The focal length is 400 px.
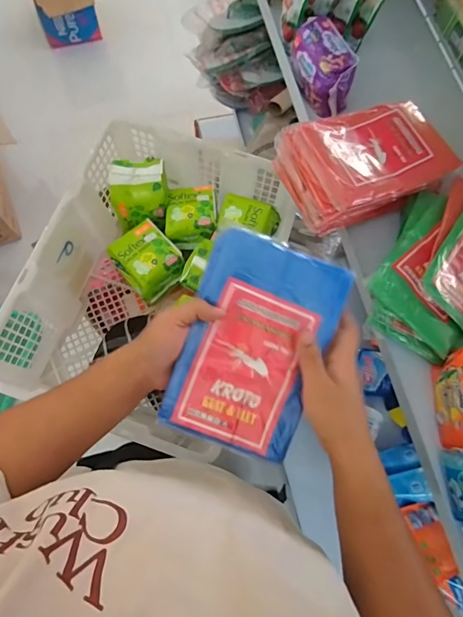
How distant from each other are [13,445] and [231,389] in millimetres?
200

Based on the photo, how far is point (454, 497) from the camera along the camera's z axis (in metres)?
0.456

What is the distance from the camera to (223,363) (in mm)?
386

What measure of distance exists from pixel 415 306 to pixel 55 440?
419 millimetres

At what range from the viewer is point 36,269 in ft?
1.899

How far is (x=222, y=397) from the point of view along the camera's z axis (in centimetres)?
38.3

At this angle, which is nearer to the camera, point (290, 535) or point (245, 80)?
point (290, 535)

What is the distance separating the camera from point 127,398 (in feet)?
1.271

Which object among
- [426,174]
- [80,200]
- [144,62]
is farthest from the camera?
[144,62]

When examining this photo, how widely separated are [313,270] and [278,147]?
9.22 inches

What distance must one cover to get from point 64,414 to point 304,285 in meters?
0.258

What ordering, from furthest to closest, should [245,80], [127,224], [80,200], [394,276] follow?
[245,80], [127,224], [80,200], [394,276]

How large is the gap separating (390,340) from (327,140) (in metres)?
0.279

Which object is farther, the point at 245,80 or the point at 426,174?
the point at 245,80

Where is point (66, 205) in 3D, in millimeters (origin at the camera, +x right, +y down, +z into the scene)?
(-254, -159, 611)

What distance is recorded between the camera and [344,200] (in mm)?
498

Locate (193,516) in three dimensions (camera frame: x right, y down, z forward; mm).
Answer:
(-29, 155, 297)

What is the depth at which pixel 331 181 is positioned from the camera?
1.650 ft

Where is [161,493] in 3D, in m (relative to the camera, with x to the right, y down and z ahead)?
(-0.055, 0.147, 0.314)

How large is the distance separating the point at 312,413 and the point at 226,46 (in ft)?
3.186

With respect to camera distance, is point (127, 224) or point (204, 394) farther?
point (127, 224)

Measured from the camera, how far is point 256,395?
387mm

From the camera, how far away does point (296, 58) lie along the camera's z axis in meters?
0.611
